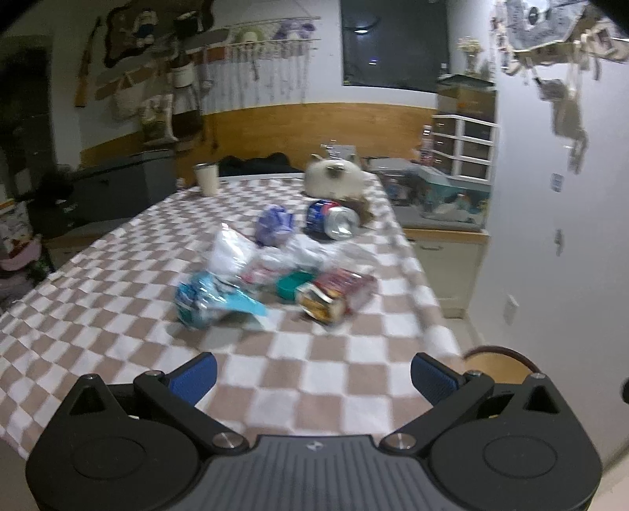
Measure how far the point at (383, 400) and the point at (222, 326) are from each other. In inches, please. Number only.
7.7
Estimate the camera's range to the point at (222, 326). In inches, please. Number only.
12.8
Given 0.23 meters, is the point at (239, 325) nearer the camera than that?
no
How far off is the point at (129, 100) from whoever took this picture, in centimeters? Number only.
142.9
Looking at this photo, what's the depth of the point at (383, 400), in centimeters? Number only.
23.1
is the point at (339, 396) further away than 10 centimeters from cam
yes
